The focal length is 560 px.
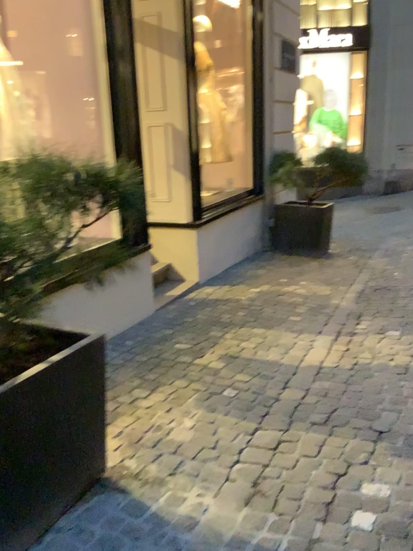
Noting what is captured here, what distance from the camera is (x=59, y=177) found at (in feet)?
6.72

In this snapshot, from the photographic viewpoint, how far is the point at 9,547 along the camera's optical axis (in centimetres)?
175

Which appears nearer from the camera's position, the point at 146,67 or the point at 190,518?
the point at 190,518

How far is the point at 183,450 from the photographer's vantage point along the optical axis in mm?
2463

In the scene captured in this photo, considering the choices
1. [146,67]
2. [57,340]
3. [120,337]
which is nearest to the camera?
[57,340]

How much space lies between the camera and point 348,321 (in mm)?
4134

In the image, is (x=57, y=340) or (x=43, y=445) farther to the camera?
(x=57, y=340)

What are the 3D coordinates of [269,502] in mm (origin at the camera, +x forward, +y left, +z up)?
(2074, -236, -850)

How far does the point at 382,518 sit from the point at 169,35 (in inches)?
164

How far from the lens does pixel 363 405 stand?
280 cm

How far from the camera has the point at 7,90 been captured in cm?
329

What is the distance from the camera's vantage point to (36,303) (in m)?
1.60

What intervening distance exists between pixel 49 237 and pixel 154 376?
1.68 metres

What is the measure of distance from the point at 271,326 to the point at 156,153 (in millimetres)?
1948

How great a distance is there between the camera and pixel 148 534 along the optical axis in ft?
6.30

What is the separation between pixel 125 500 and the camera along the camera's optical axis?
2099 millimetres

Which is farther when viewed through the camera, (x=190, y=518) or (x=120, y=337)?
(x=120, y=337)

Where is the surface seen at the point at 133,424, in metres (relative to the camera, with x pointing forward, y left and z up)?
(2.67, 0.35, -0.71)

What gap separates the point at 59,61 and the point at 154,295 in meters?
1.89

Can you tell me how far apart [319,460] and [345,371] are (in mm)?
1011

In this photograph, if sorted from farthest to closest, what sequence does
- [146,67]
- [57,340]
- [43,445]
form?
[146,67] → [57,340] → [43,445]

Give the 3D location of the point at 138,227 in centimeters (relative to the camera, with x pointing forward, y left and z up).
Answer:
(209, 25, 18)

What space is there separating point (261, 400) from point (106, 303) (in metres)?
1.33
